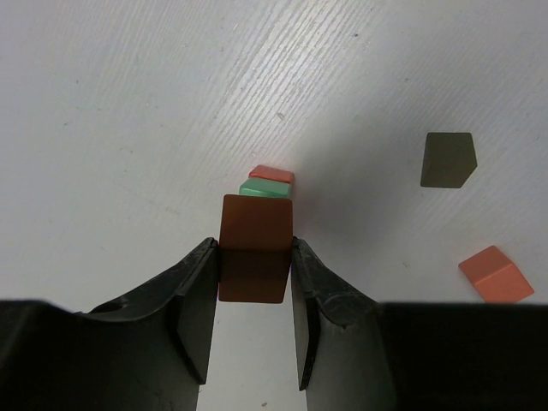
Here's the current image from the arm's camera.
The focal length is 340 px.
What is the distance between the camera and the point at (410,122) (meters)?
Roughly 0.236 meters.
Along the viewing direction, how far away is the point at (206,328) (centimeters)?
11.6 centimeters.
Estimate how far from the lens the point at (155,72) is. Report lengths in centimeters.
Estimated at 25.3 centimeters.
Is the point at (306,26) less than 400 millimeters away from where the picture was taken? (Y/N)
Y.
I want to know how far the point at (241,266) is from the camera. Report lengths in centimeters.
Estimated at 13.9 centimeters.
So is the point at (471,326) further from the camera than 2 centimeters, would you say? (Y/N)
Y.
